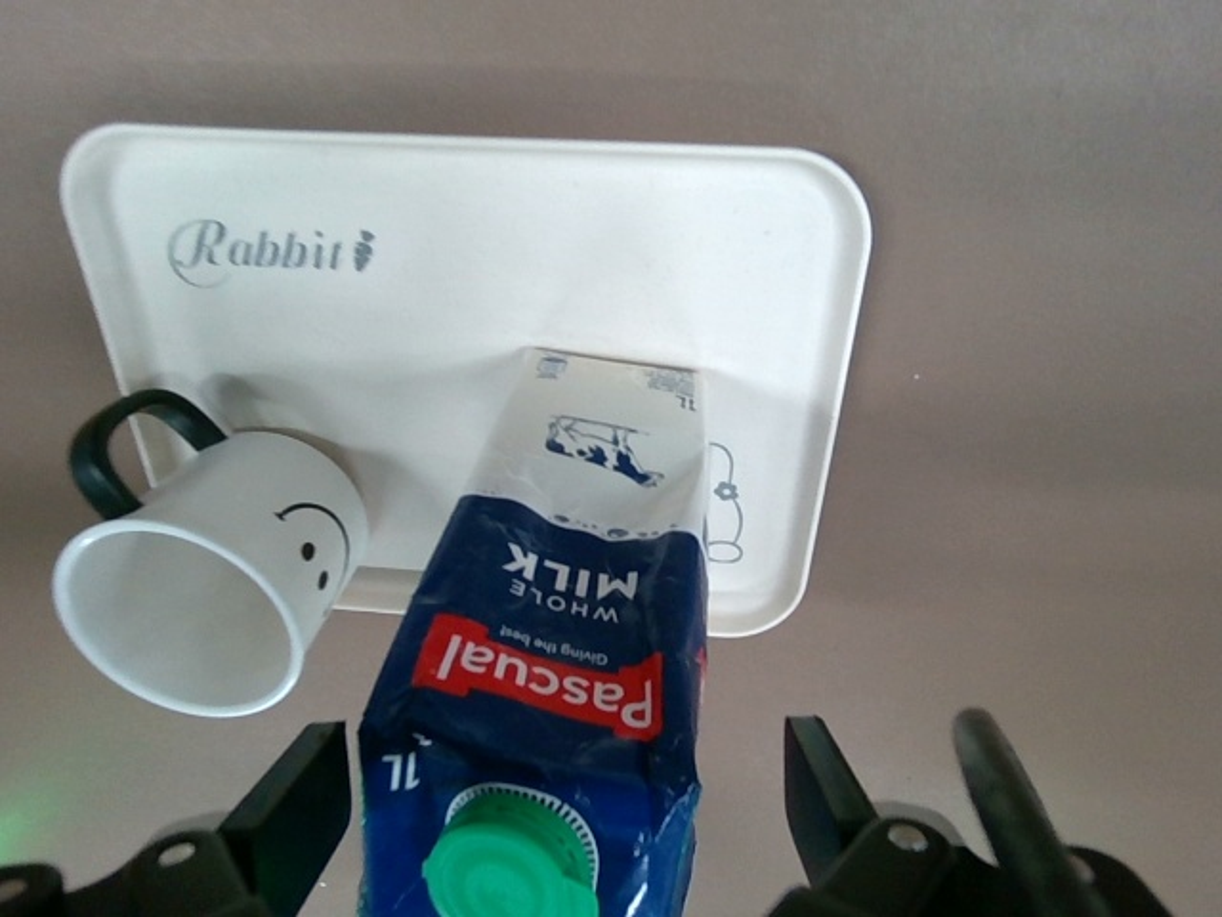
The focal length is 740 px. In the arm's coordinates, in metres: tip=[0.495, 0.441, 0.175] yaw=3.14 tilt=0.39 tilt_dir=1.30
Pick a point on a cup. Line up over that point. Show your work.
Cup: at (214, 574)
Going straight down, the gripper lands at: (566, 730)
Error right in the image ~ -0.179 m
Error up in the image ~ -0.064 m (as if seen from straight overhead; perspective puts the point's pixel above the landing spot)
Image right, in the arm's axes = (cos(yaw), sin(yaw)) = (cos(3.14), sin(3.14)) = (-1.000, 0.002)
Image up, in the arm's axes = (-sin(yaw), cos(yaw)) = (-0.002, -1.000)
Move = error right * image right + error up * image up = -0.179 * (-1.000, 0.002) + (-0.064) * (-0.002, -1.000) = (0.179, 0.064) m
Goal = tip + move = (0.495, 0.441) + (0.179, 0.064) = (0.674, 0.505) m
Distance to move = sqrt(0.179**2 + 0.064**2) = 0.190 m
Lined up before moving (within 0.02 m)? 0.190 >= 0.02, so no
